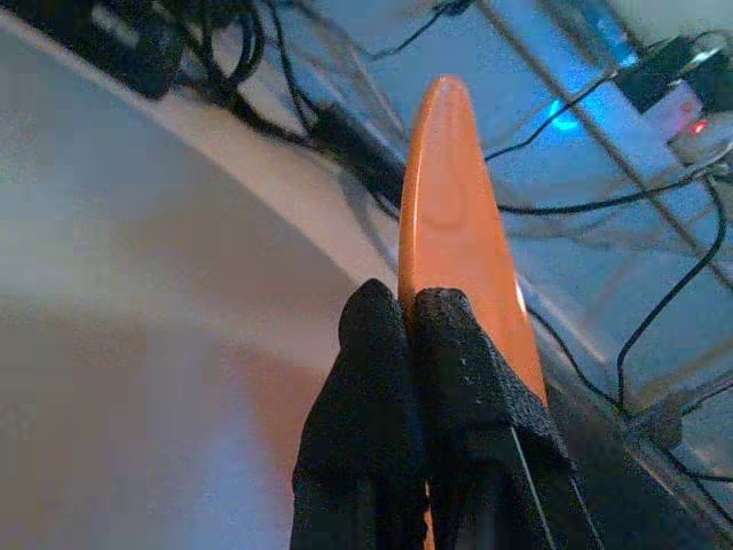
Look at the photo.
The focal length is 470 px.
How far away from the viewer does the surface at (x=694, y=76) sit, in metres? Around 0.500 m.
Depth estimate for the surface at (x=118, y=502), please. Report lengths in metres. That's 0.126 m.
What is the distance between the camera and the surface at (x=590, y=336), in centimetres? Estimated at 58.2 cm.
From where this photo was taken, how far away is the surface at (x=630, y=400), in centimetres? The camera is 59.6 cm from the surface at (x=630, y=400).
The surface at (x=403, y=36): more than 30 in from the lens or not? no
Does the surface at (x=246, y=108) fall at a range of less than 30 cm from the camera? no
